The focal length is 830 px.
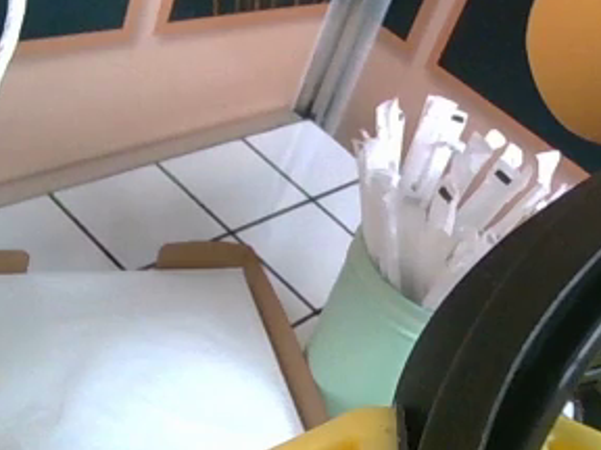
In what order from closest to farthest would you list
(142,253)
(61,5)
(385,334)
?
(385,334) → (61,5) → (142,253)

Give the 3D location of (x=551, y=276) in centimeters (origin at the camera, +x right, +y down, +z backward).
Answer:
(2.1, 0.4, -6.8)

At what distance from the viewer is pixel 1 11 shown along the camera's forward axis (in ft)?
1.89

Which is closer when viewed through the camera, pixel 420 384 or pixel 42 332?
pixel 420 384

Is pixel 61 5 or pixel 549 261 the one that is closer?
pixel 549 261

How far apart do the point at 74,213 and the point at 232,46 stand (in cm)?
21.9

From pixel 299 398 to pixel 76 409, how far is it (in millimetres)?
129

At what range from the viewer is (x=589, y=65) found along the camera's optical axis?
0.71 m

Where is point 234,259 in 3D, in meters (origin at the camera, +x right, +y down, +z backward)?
(-0.044, 0.023, -0.602)

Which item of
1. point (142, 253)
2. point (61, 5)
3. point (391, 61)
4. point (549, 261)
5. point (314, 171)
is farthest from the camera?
point (391, 61)

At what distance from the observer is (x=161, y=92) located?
74.0 centimetres

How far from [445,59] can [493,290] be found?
0.76 m

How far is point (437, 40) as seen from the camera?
0.81 metres

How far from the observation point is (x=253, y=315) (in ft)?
1.90

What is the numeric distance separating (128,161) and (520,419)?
68.7 centimetres

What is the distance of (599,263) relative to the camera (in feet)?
0.22

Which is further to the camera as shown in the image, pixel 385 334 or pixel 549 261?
pixel 385 334

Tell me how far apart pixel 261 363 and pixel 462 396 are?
48.8 cm

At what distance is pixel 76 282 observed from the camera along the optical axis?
55.3 cm

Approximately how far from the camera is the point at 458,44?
795mm

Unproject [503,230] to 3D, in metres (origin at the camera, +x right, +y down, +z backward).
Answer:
(0.107, 0.003, -0.428)

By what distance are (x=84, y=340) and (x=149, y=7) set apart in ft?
0.91

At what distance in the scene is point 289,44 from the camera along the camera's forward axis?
2.720ft
